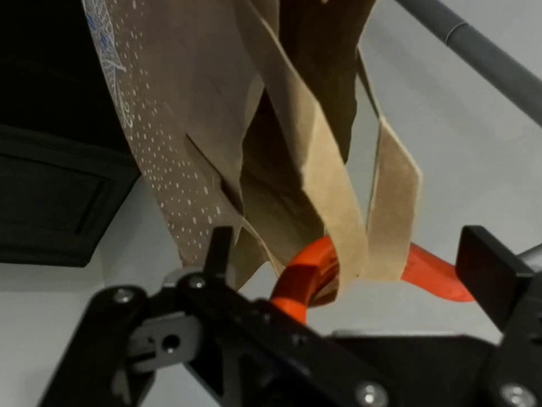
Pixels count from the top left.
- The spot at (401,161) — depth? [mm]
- 153 millimetres
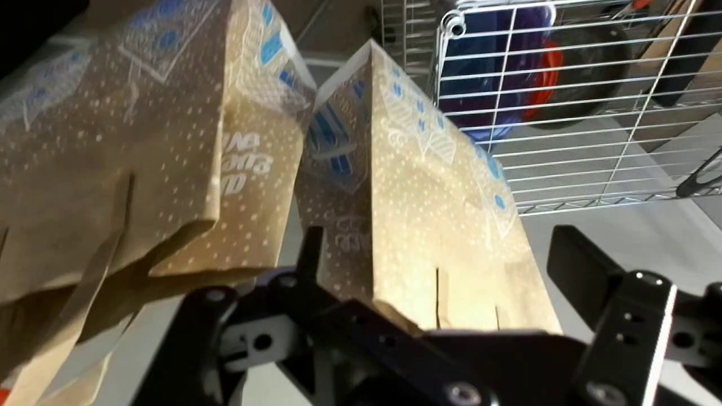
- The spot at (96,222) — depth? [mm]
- 293 millimetres
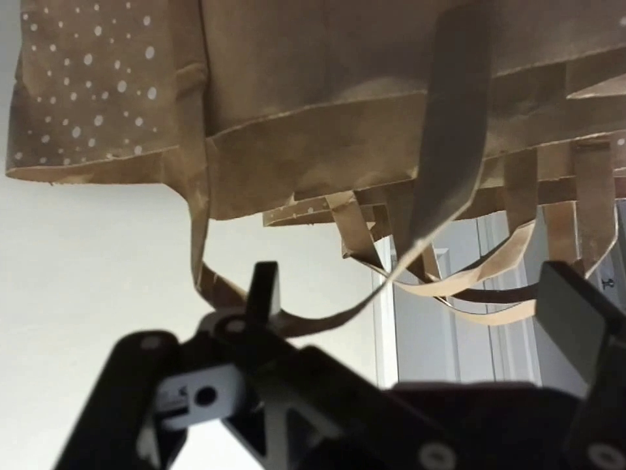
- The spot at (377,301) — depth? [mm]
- 942 millimetres
